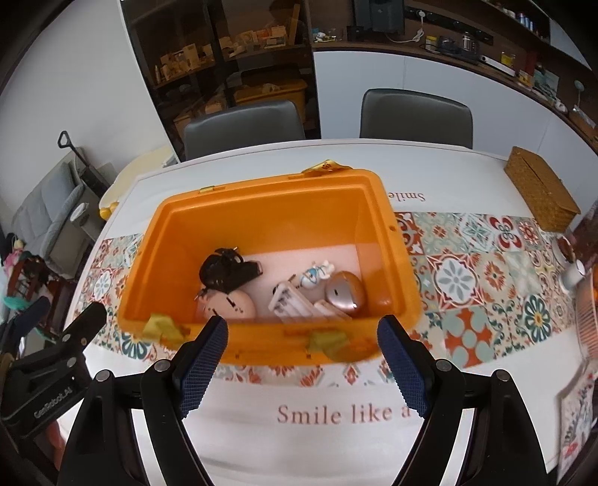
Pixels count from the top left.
How far is the table at (299, 441) away from the orange bin at (262, 209)? Answer: 30.3 cm
The metallic mouse at (346, 295) is how far from the black gadget at (224, 271)? Answer: 17.3 cm
distance from camera to the orange bin at (262, 209)? Answer: 29.0 cm
Which sits in front relative to the camera, the point at (456, 140) or the black gadget at (224, 271)? Answer: The black gadget at (224, 271)
The point at (330, 266) is how far from the point at (305, 73)? Answer: 143.9 cm
What's the distance between the point at (214, 217) and the point at (202, 360)? Answer: 24.7 cm
Estimate depth: the metallic mouse at (346, 295). Answer: 28.4 cm
Could you estimate how far the table at (299, 441) is from the camera? Answer: 22.1 cm
